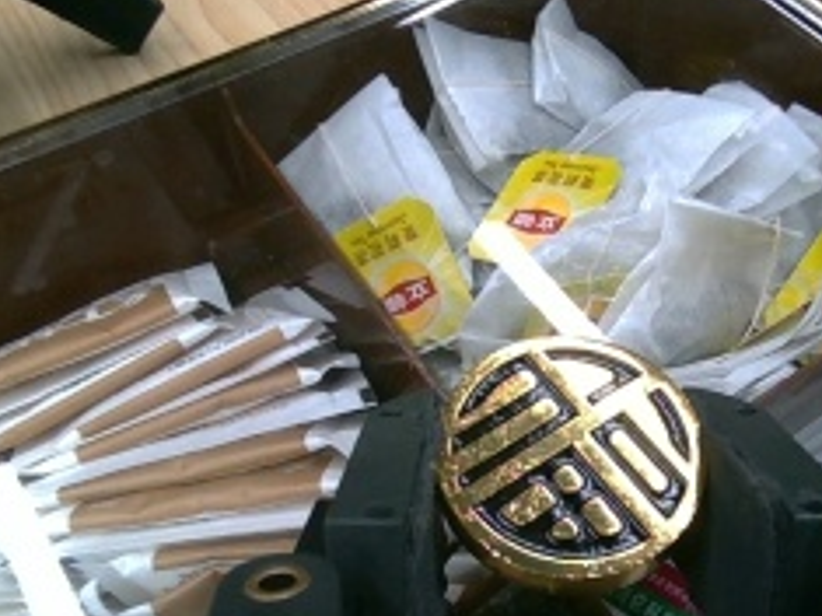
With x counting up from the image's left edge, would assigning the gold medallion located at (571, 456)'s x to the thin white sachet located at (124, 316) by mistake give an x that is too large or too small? too large
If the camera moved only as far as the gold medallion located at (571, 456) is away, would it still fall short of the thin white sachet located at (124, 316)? yes
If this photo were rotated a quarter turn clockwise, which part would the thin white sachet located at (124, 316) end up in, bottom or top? top
